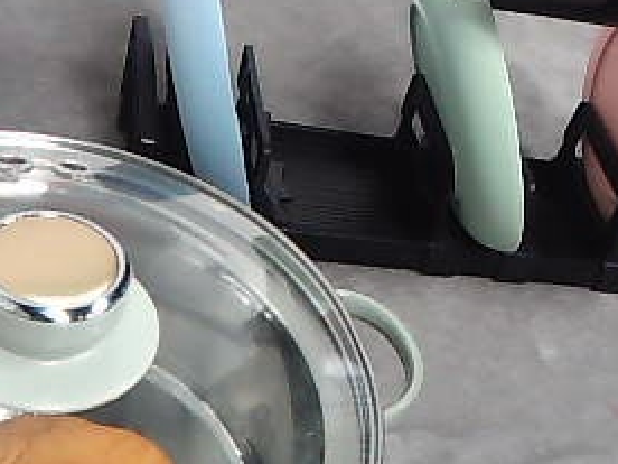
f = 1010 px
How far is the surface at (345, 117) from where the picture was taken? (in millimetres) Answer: 763 millimetres
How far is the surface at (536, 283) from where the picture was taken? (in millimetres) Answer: 677 millimetres
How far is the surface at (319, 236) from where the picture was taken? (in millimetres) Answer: 621 millimetres
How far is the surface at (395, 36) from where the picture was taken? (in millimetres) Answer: 867 millimetres
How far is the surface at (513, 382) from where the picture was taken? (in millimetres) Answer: 602 millimetres
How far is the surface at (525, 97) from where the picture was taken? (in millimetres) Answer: 853 millimetres
